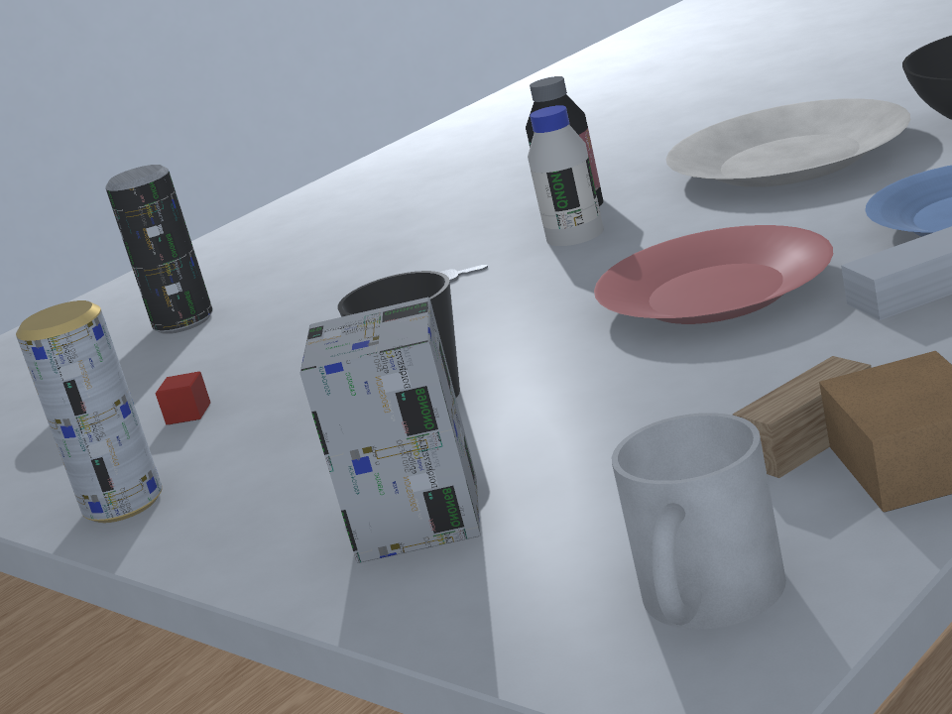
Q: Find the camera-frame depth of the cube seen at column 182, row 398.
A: 110.5 centimetres
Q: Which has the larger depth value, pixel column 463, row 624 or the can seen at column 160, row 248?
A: the can seen at column 160, row 248
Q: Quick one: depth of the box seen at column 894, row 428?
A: 76.9 centimetres
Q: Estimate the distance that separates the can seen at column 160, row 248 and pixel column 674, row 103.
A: 60.6 centimetres
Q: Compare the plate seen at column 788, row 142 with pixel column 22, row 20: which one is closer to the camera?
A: the plate seen at column 788, row 142
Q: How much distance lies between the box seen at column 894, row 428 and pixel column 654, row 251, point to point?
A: 41.6 centimetres
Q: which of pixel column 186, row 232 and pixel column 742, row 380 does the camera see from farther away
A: pixel column 186, row 232
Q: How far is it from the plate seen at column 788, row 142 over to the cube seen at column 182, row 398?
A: 60.3 centimetres
